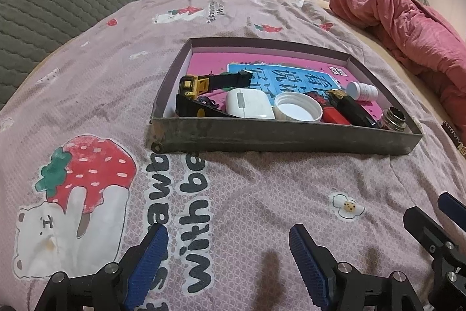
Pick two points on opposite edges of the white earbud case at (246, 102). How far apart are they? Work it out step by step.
Real span ≈ 4.3 cm
Edges: (225, 102), (270, 104)
Apparent span = √((270 - 225)² + (104 - 102)²) = 45 px
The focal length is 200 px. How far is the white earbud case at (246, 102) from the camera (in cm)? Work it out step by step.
Distance from the camera = focal length × real span / apparent span = 200 × 4.3 / 45 = 19.1 cm
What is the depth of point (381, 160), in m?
0.18
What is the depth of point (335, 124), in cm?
15.4
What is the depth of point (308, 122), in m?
0.15
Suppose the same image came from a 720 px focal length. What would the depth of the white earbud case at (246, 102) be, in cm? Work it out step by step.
Distance from the camera = focal length × real span / apparent span = 720 × 4.3 / 45 = 68.8 cm
